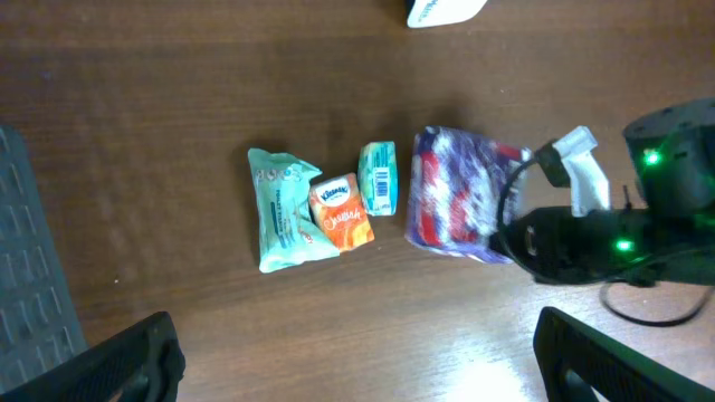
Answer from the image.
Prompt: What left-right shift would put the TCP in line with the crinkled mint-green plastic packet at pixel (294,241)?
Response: left: 6.3 cm

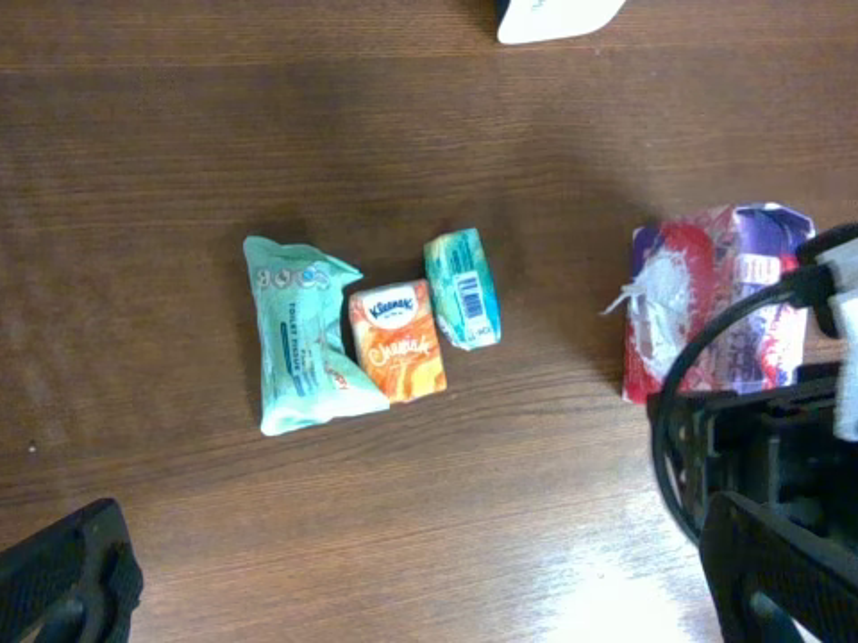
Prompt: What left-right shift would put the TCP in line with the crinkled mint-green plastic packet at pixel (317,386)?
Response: left: 6.3 cm

